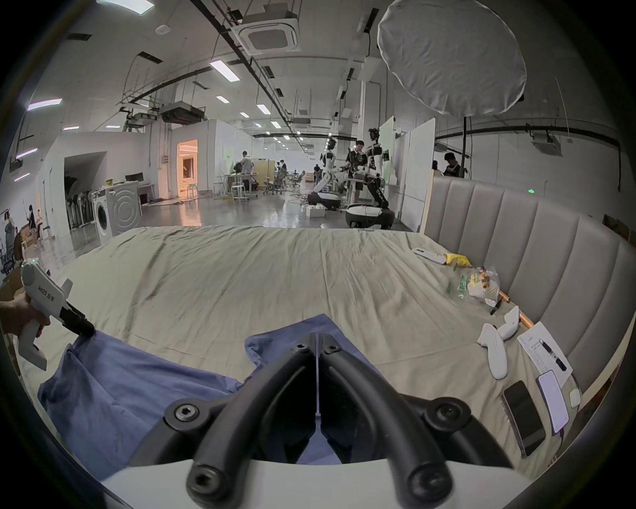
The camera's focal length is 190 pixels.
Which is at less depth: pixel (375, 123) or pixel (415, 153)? Pixel (415, 153)
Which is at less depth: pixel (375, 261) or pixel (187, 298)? Pixel (187, 298)
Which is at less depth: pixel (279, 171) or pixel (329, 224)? Pixel (329, 224)
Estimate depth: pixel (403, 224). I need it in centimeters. 315 cm
